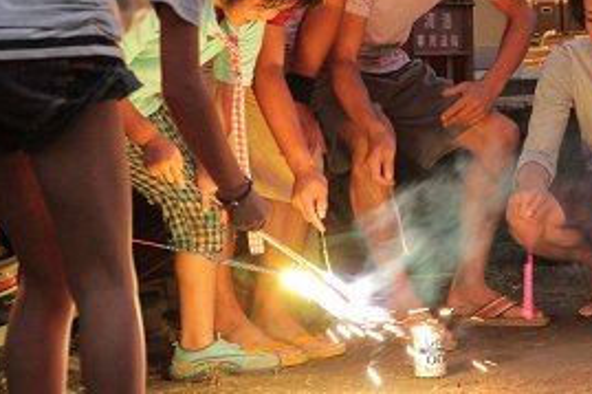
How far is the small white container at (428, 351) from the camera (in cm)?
502.7
